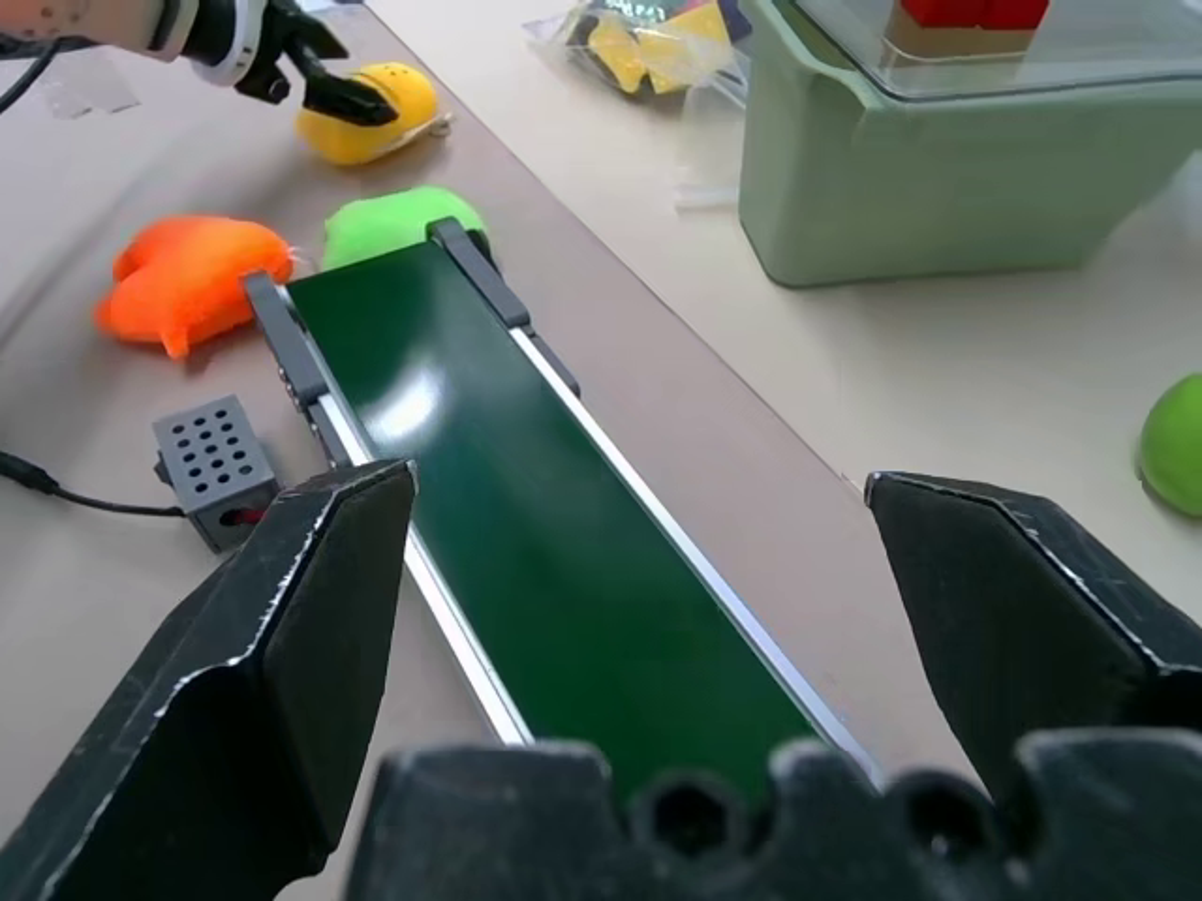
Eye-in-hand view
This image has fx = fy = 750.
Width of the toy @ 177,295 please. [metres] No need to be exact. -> 0.09 metres or so.
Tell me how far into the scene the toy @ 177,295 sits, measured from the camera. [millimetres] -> Looks like 385 millimetres.
